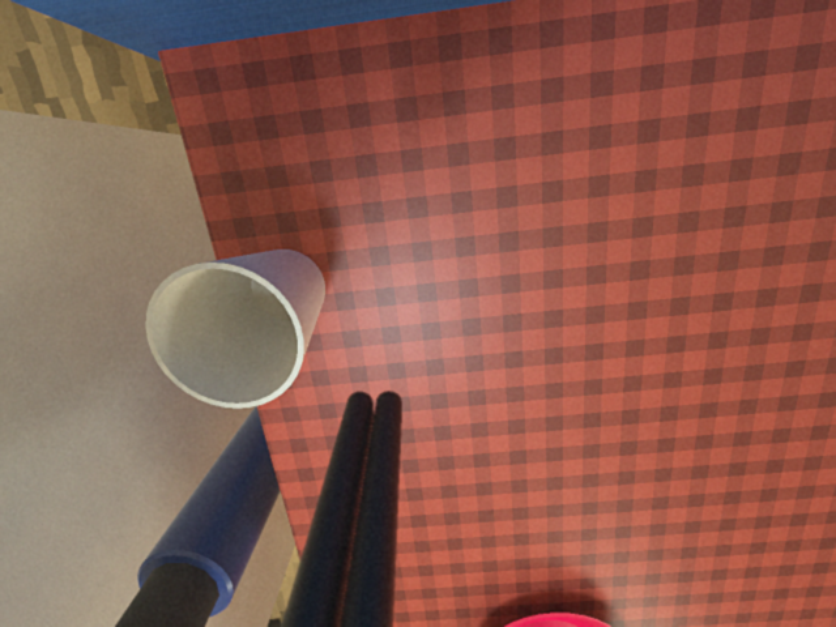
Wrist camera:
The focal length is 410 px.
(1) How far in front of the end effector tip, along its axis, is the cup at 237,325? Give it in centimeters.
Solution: 17.3
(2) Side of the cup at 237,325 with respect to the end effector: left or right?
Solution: left
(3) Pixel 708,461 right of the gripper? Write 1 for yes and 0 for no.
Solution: 1
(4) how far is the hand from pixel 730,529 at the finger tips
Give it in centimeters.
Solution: 44.1
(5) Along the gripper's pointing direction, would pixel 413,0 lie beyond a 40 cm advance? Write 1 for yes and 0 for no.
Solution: 0
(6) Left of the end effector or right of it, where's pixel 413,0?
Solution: right
